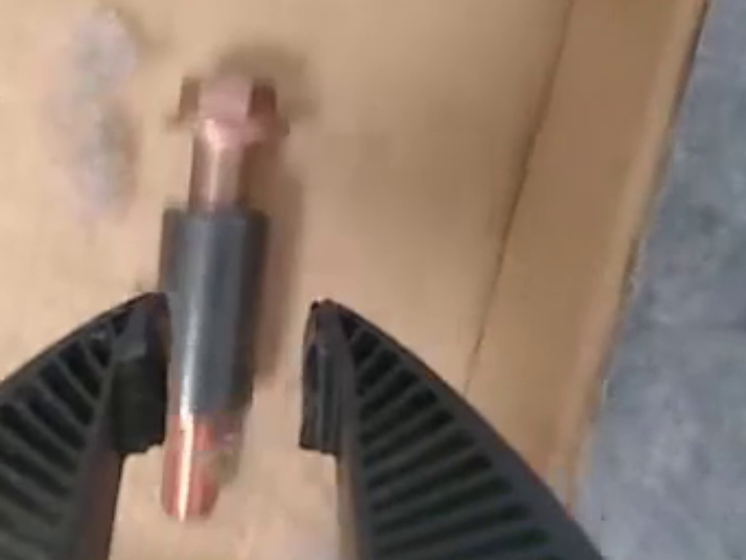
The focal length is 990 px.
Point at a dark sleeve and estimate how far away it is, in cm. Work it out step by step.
Location: (211, 280)
Endpoints: (213, 211), (213, 411)
Apparent span = 411 − 211 = 200 px
Actual span ≈ 3.4 cm
Distance = focal length × actual span ÷ apparent span = 990 × 3.4 ÷ 200 = 16.8 cm
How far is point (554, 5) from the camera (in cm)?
17.9
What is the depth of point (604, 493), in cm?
18.3
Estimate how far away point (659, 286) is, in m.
0.182
